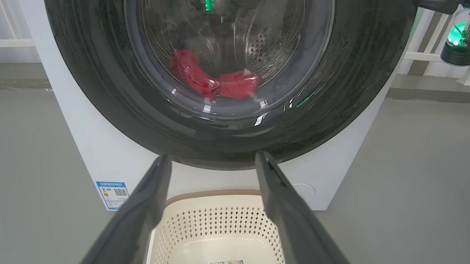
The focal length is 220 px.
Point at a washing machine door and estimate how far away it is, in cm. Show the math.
Position in the image: (91, 77)
Edges: (68, 67), (394, 67)
Size in pixels = 394 - 68 = 326 px
Real size ~ 46.2 cm
Depth = focal length * real size / size in pixels = 220 * 46.2 / 326 = 31.2 cm
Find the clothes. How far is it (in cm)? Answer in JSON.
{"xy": [220, 85], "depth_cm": 44.5}
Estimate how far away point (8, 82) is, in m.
1.06
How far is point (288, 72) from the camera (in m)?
0.40
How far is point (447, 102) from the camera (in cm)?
115.4
